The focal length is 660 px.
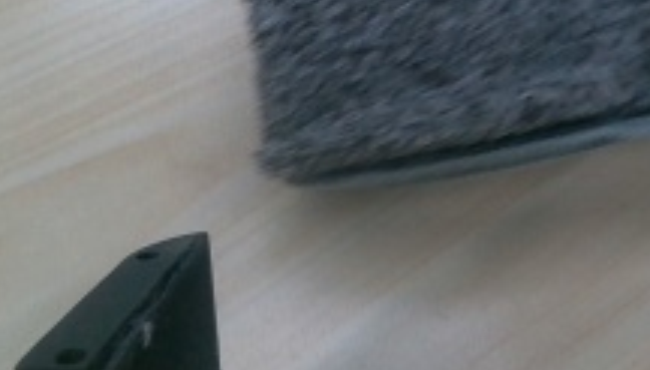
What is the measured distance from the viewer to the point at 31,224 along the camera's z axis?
0.160m

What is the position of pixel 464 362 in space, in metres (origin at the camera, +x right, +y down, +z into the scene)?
(0.031, 0.039, 0.140)

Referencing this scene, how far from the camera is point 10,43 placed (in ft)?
0.620

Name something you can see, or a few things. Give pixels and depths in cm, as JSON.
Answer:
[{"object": "cloth", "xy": [525, 4], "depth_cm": 12.9}]

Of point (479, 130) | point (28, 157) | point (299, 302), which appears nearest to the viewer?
point (479, 130)

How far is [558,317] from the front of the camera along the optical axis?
145mm

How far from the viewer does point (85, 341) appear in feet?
0.221

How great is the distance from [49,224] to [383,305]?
81 millimetres

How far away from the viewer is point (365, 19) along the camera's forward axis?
13.0 centimetres

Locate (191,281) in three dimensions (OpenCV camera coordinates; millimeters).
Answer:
(-17, 12, 84)

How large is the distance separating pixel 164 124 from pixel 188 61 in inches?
0.85

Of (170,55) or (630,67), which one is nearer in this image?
(630,67)

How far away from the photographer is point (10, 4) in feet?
0.645

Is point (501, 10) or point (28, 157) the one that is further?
point (28, 157)

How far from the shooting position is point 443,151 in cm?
13.5

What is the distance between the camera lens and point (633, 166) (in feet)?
0.541

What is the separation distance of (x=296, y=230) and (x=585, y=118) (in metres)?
0.070

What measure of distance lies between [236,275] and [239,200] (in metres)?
0.020
